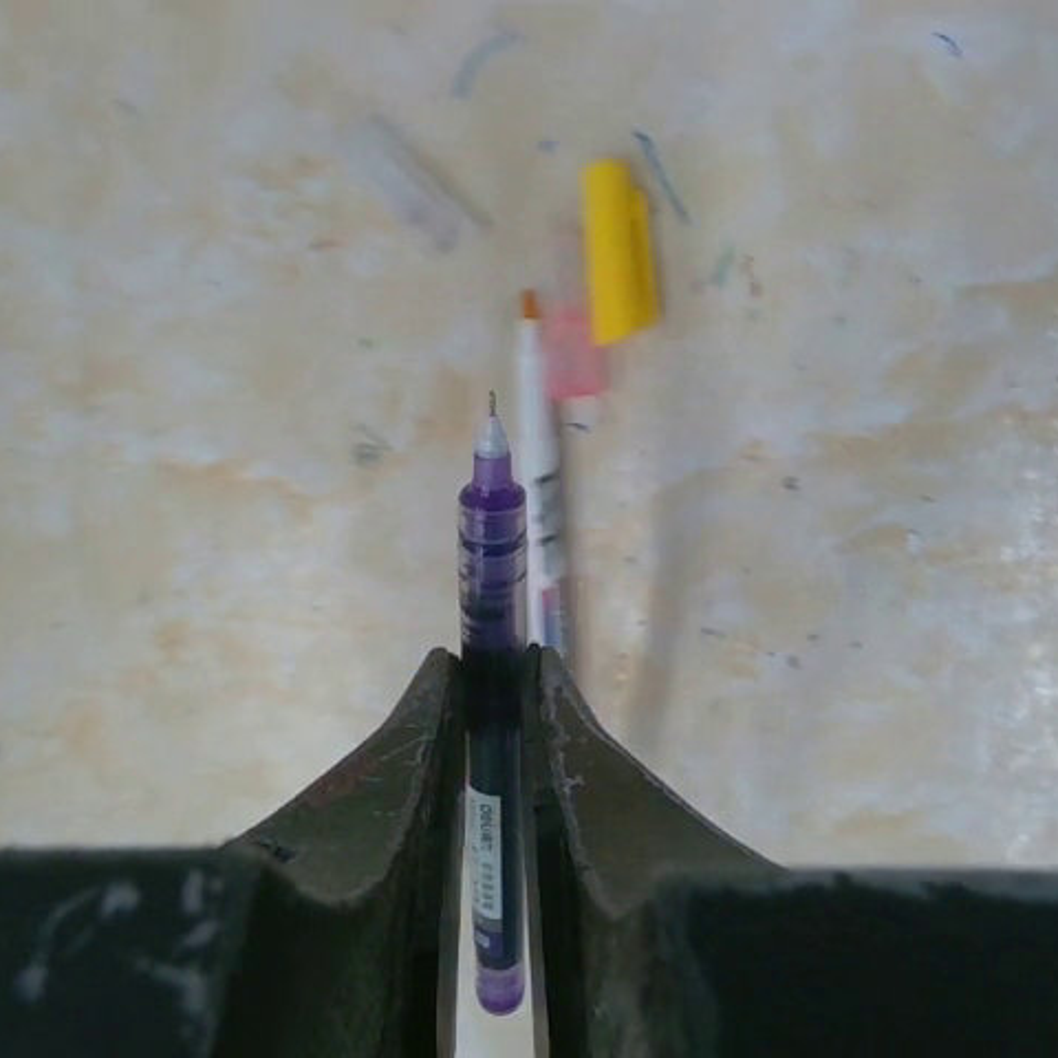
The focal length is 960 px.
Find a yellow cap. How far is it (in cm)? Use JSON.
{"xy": [618, 252], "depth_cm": 22.1}
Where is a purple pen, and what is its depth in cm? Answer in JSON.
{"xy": [494, 494], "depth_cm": 12.7}
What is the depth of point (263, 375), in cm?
26.3
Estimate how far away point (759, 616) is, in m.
0.231
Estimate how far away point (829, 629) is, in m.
0.226
